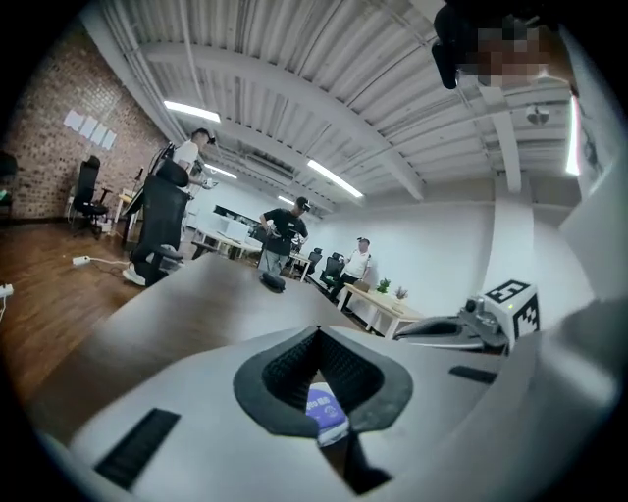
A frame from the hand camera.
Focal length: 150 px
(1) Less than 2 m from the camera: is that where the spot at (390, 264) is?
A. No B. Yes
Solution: A.
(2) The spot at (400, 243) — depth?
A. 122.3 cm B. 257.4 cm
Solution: B.
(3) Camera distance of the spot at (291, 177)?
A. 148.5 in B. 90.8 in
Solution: A.
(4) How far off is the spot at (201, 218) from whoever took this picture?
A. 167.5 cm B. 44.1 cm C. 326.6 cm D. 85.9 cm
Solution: A.
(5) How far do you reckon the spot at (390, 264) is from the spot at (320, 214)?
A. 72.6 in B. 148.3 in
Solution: B.
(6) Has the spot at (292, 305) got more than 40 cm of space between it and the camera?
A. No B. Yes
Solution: B.
